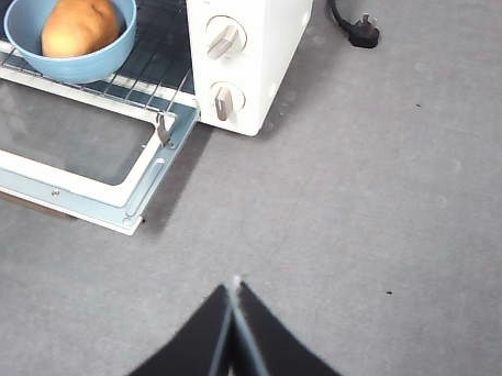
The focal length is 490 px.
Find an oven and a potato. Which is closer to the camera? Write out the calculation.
Oven: pixel (249, 3), depth ≈ 39.2 cm
Potato: pixel (79, 24), depth ≈ 44.3 cm
Comparison: 39.2 < 44.3
Closer to the camera: oven
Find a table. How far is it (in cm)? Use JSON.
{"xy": [425, 213], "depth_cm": 50.8}
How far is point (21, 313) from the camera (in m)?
0.449
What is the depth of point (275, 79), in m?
0.526
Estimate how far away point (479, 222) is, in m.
0.504
